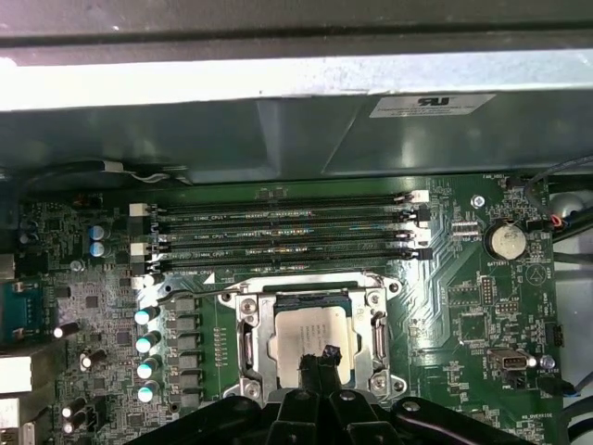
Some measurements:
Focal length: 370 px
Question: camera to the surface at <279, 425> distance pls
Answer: 90 millimeters

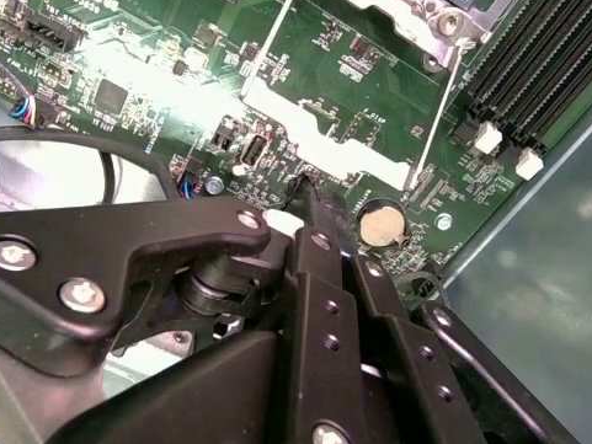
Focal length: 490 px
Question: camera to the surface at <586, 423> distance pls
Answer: 137 millimeters

